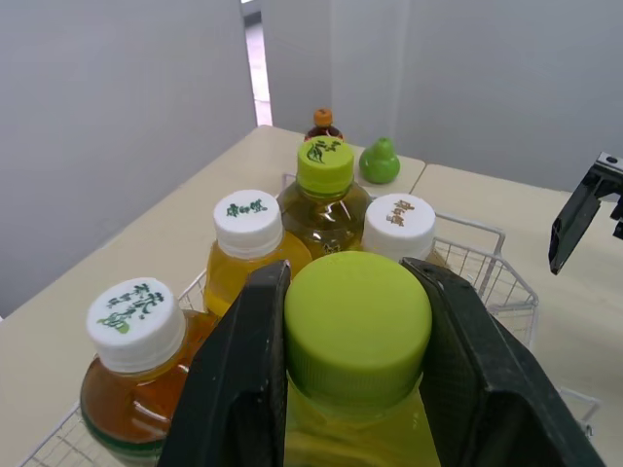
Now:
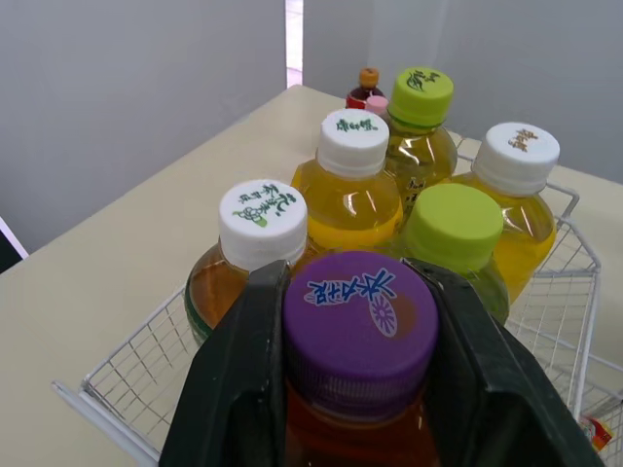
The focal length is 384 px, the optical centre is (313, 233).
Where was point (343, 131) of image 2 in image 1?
[232, 217]
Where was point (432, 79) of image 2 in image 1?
[333, 148]
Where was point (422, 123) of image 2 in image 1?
[327, 190]
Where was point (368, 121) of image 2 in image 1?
[258, 202]
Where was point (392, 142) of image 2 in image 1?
[304, 209]
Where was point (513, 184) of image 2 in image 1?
[404, 253]
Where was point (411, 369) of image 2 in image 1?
on the gripper
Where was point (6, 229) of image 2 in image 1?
out of view
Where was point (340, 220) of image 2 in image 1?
hidden
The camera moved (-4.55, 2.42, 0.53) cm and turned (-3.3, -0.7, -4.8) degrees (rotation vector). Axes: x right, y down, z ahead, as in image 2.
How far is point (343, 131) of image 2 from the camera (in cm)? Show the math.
Same point in image 1: (232, 217)
Lens distortion: small
With the camera's turn undone = (232, 217) rotated by (3.3, 0.7, 4.8) degrees = (239, 188)
Parallax in x = 239 - 343 = -104 px
Pixels from centre = 239 - 313 = -74 px
Depth = (focal length * move right - pixels from centre * move ahead) / parallax = (384 * (-4.55) - (-74) * 0.53) / (-104) = (-1747.2 - (-39.22)) / (-104) = -1707.98 / (-104) = 16.4 cm
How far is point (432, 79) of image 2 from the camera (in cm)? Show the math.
Same point in image 1: (333, 148)
Lens distortion: small
With the camera's turn undone = (333, 148) rotated by (3.3, 0.7, 4.8) degrees = (346, 127)
Parallax in x = 346 - 432 = -86 px
Pixels from centre = 346 - 313 = 33 px
Depth = (focal length * move right - pixels from centre * move ahead) / parallax = (384 * (-4.55) - 33 * 0.53) / (-86) = (-1747.2 - 17.49) / (-86) = -1764.69 / (-86) = 20.5 cm
